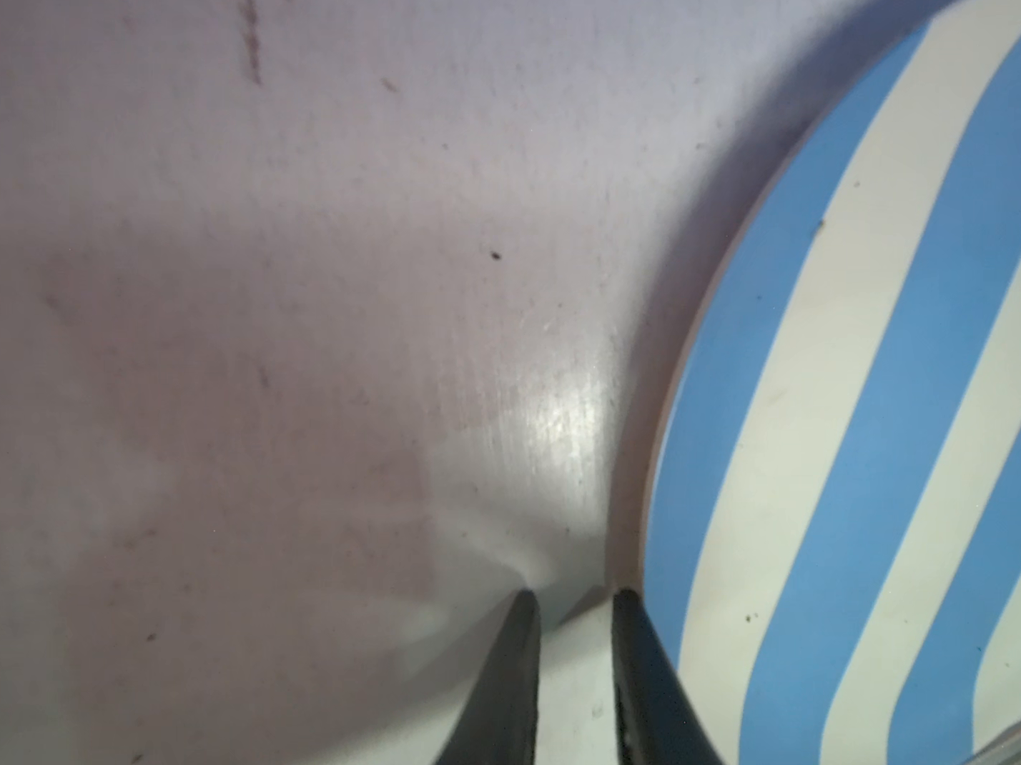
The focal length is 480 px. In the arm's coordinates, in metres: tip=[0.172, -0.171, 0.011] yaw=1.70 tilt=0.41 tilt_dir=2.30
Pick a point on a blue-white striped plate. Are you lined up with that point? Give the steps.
Blue-white striped plate: pixel (952, 499)
Where the gripper would land: (562, 607)
Gap right in the image ≈ 0.105 m
Gap up in the image ≈ 0.007 m
Image right, in the arm's axes = (cos(yaw), sin(yaw)) = (cos(1.70), sin(1.70)) = (-0.129, 0.992)
Image up, in the arm's axes = (-sin(yaw), cos(yaw)) = (-0.992, -0.129)
Move = gap right × image right + gap up × image up = 0.105 × (-0.129, 0.992) + 0.007 × (-0.992, -0.129) = (-0.020, 0.103) m
New position = tip + move = (0.172, -0.171) + (-0.020, 0.103) = (0.152, -0.068) m
Length of the move = √((-0.020)² + 0.103²) = 0.105 m
Lined up (within 0.02 m)? 0.105 ≥ 0.02, so no
